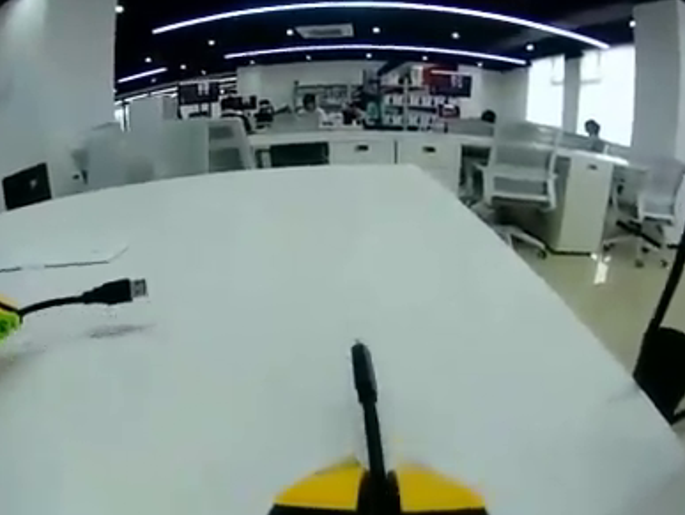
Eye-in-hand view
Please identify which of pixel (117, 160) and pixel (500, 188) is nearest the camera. pixel (117, 160)
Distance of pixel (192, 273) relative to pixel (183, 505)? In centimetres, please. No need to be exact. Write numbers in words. twenty-four centimetres
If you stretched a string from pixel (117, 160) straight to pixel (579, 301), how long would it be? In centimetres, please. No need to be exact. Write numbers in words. two hundred thirty-two centimetres
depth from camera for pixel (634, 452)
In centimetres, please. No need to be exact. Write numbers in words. twelve centimetres
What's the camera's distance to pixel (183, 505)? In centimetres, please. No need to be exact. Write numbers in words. twelve centimetres
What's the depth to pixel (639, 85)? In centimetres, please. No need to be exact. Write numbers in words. two hundred sixty-two centimetres
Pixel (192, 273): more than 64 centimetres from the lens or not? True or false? false
